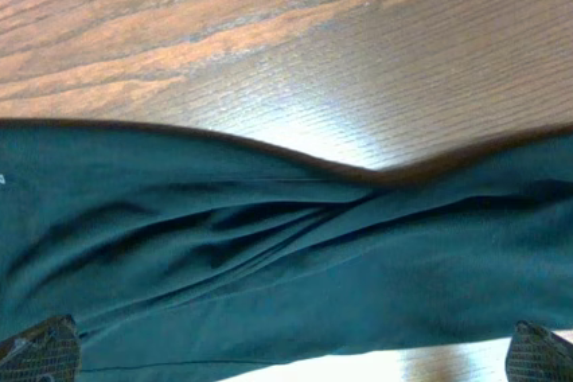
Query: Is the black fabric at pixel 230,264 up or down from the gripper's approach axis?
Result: Down
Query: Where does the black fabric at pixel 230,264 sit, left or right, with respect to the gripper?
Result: Left
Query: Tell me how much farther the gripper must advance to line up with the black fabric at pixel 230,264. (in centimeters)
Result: 20.3 centimeters
